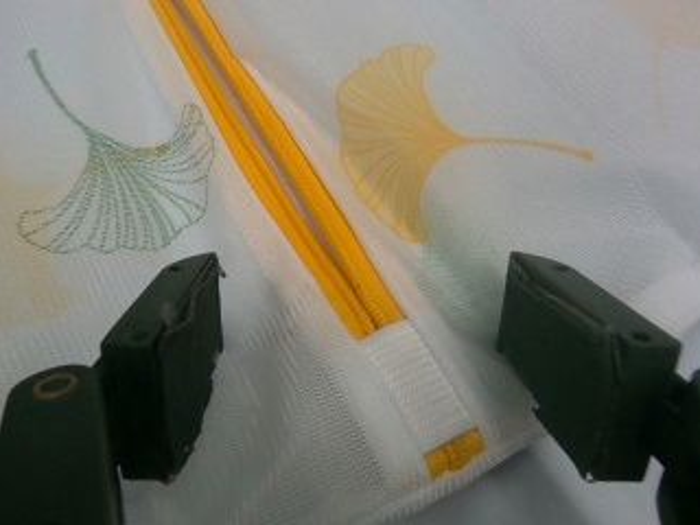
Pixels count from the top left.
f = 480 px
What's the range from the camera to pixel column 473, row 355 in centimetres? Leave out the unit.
9.1
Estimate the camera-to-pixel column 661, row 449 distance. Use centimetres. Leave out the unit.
6.5
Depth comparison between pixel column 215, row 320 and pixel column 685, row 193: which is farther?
pixel column 685, row 193
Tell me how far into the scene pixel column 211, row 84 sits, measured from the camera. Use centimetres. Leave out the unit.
13.1
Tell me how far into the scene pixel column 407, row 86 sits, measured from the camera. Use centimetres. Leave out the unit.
13.3
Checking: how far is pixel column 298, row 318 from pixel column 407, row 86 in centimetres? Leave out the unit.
7.7
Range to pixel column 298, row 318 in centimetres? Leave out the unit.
9.1
